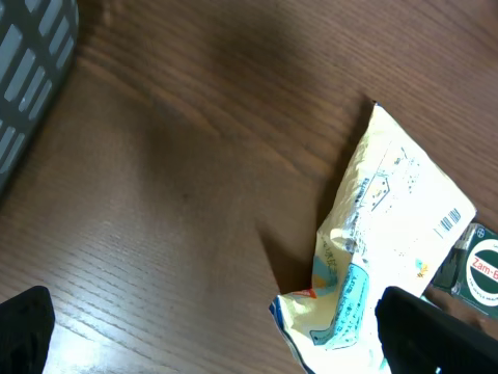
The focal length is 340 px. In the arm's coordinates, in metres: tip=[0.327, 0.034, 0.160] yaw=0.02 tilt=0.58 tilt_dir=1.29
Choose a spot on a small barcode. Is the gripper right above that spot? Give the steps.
Small barcode: at (450, 219)
Spot straight below the gripper: (167, 250)
Offset right in the image: about 0.219 m
Offset up in the image: about 0.027 m
Image right, in the arm's axes = (cos(yaw), sin(yaw)) = (cos(0.02), sin(0.02)) = (1.000, 0.020)
Image up, in the arm's axes = (-sin(yaw), cos(yaw)) = (-0.020, 1.000)
Move = offset right * image right + offset up * image up = 0.219 * (1.000, 0.020) + 0.027 * (-0.020, 1.000) = (0.218, 0.031) m
Goal = tip + move = (0.327, 0.034) + (0.218, 0.031) = (0.545, 0.065) m
Length of the move = sqrt(0.218^2 + 0.031^2) = 0.220 m
Lined up (within 0.02 m)? 0.220 >= 0.02, so no
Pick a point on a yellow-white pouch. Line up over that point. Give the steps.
Yellow-white pouch: at (402, 214)
Spot straight below the gripper: (167, 250)
Offset right in the image: about 0.169 m
Offset up in the image: about 0.030 m
Image right, in the arm's axes = (cos(yaw), sin(yaw)) = (cos(0.02), sin(0.02)) = (1.000, 0.020)
Image up, in the arm's axes = (-sin(yaw), cos(yaw)) = (-0.020, 1.000)
Move = offset right * image right + offset up * image up = 0.169 * (1.000, 0.020) + 0.030 * (-0.020, 1.000) = (0.168, 0.033) m
Goal = tip + move = (0.327, 0.034) + (0.168, 0.033) = (0.495, 0.067) m
Length of the move = sqrt(0.168^2 + 0.033^2) = 0.171 m
Lined up to begin with (within 0.02 m)? 0.171 >= 0.02, so no
